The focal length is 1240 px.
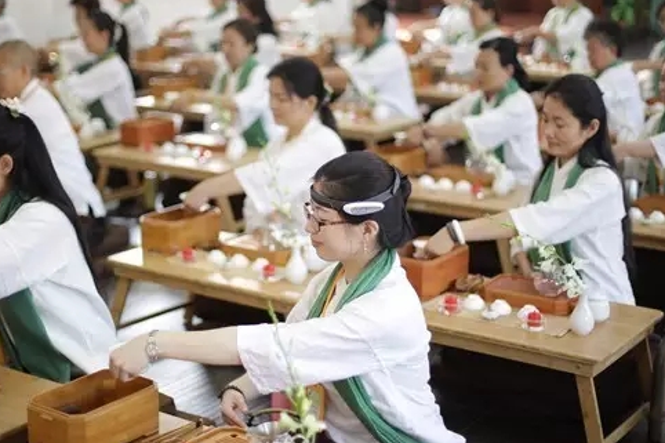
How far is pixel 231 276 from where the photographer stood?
443 cm

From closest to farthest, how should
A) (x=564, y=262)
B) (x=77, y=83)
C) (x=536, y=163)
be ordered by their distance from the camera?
(x=564, y=262) < (x=536, y=163) < (x=77, y=83)

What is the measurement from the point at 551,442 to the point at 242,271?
4.07ft

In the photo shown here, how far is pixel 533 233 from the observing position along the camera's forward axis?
4.20 metres

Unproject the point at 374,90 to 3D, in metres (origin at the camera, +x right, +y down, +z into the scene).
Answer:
(0.26, -0.82, 7.79)

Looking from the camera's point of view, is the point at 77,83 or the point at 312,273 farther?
the point at 77,83

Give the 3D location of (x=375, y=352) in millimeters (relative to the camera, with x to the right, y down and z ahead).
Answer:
(96, 290, 2743)

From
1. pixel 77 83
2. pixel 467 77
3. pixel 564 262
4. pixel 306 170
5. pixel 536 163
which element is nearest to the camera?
pixel 564 262

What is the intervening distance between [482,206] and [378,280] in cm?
251

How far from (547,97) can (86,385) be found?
2.00 metres

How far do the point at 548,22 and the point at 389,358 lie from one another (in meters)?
8.03

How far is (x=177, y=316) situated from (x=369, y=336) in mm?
2884

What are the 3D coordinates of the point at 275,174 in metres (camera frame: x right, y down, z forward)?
(-0.23, -0.19, 5.03)

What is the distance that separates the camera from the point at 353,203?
275cm

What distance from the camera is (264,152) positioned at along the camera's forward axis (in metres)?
5.20

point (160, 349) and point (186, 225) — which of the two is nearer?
point (160, 349)

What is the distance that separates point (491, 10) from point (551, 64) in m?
0.62

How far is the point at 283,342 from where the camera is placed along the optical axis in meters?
2.70

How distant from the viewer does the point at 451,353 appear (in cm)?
480

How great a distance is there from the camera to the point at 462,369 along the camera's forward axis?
15.5ft

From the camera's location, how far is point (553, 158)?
14.2 ft

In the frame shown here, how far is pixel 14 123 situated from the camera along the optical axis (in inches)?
135

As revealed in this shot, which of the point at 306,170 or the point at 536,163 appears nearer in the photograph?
the point at 306,170
